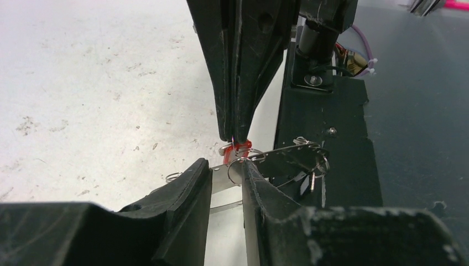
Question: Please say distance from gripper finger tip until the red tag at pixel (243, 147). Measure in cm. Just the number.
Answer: 2.7

